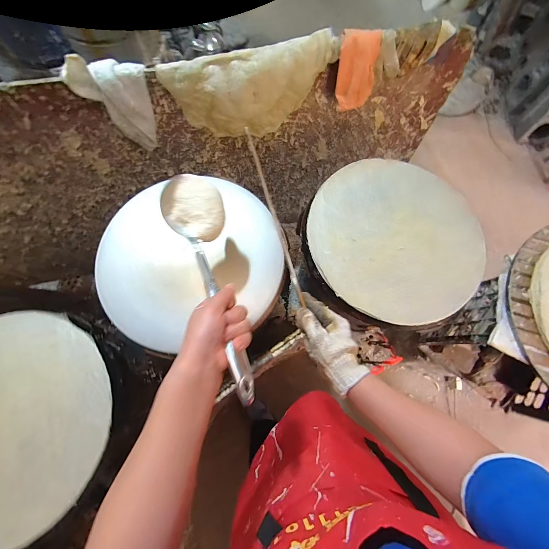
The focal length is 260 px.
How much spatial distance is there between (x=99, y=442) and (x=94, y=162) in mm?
664

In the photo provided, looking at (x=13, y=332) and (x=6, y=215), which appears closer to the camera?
(x=13, y=332)

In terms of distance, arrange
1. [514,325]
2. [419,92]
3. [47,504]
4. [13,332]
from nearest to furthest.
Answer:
[47,504] → [13,332] → [514,325] → [419,92]

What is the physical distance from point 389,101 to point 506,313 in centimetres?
61.0

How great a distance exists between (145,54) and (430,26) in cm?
124.4

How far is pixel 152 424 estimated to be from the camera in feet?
0.884

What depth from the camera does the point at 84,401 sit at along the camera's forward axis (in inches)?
18.88

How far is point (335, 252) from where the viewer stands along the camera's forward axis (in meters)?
0.559

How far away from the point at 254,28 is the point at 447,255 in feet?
7.807

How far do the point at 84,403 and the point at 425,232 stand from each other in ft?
2.478

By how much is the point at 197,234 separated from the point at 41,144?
55.2cm

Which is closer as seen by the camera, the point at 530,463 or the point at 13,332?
the point at 530,463

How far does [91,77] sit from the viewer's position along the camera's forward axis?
20.26 inches

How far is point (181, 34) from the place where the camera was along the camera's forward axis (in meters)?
2.095

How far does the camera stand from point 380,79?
635 millimetres

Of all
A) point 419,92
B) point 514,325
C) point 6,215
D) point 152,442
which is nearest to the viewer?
point 152,442

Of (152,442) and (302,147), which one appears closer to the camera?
(152,442)

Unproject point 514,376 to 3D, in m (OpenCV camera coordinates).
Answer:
(0.813, 0.344, 0.894)

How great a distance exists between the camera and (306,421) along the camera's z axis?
650 millimetres

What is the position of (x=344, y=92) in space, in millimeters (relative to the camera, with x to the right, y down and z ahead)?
(164, -423, 615)

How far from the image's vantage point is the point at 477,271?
0.561 metres

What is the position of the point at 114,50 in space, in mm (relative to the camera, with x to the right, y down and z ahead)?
(-715, -1000, 1180)

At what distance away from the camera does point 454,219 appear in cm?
58.9
